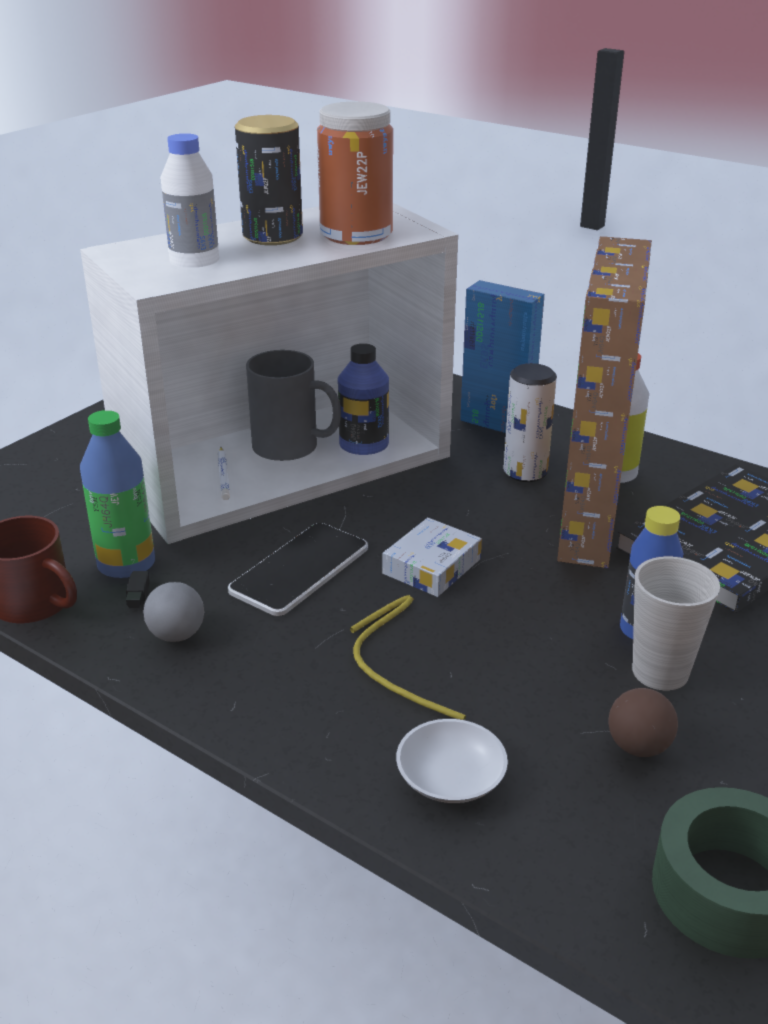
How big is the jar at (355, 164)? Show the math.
Physical span ≈ 14.5 cm
Endpoints: (355, 101), (355, 244)
Span in the image = 244 - 101 = 143 px
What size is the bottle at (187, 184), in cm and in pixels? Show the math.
Physical span ≈ 12.7 cm
Endpoints: (183, 134), (194, 267)
Span in the image = sqrt((194 - 183)^2 + (267 - 134)^2) = 133 px
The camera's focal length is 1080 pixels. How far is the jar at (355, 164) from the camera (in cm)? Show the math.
Depth = focal length * physical span / span in the image = 1080 * 14.5 / 143 = 109.5 cm
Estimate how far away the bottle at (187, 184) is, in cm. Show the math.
Depth = focal length * physical span / span in the image = 1080 * 12.7 / 133 = 103.1 cm
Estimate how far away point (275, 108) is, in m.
6.093
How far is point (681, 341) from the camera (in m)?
3.383
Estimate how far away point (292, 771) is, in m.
0.897
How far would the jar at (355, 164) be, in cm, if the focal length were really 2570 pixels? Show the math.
Depth = focal length * physical span / span in the image = 2570 * 14.5 / 143 = 260.6 cm
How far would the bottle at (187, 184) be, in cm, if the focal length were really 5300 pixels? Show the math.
Depth = focal length * physical span / span in the image = 5300 * 12.7 / 133 = 506.1 cm
